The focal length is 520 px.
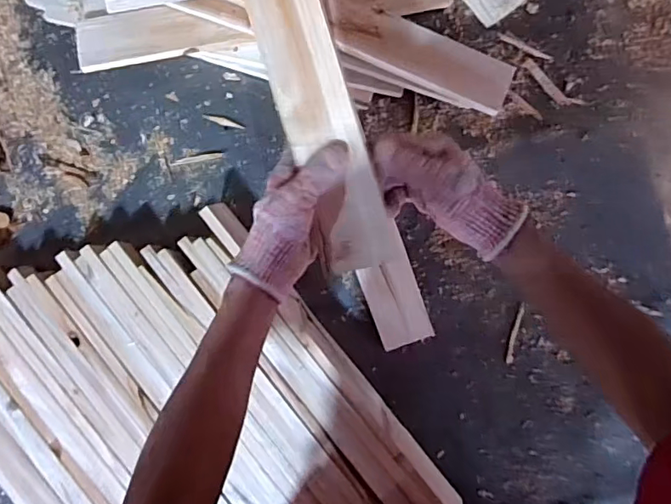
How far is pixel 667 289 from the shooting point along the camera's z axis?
0.711 m

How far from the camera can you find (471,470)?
71.3 centimetres

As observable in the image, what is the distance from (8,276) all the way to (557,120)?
733mm

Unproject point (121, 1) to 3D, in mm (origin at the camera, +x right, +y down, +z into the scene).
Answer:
(-249, -291, 571)

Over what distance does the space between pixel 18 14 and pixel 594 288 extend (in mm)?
795

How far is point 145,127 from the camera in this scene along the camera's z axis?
70.2cm

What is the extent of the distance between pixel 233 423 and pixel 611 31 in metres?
0.675

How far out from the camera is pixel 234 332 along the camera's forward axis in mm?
450

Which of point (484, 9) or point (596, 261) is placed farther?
point (596, 261)

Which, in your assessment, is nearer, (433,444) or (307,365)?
(307,365)

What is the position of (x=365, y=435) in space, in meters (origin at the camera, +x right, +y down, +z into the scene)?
(0.033, 0.214, 0.642)

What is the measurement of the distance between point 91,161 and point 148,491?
47.6 centimetres

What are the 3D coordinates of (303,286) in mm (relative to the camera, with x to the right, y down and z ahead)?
(-45, 45, 703)

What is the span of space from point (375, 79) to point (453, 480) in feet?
1.716

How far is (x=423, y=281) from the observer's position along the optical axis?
0.708 meters

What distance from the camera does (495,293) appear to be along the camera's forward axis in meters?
0.709

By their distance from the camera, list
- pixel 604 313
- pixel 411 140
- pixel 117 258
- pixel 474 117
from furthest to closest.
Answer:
pixel 474 117
pixel 117 258
pixel 411 140
pixel 604 313

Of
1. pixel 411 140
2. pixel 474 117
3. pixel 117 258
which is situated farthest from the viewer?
pixel 474 117

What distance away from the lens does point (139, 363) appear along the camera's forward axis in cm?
64.0

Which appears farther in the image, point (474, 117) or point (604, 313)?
point (474, 117)

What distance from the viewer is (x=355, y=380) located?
2.174ft

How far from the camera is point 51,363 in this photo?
2.098 feet

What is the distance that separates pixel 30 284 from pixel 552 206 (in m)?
0.676
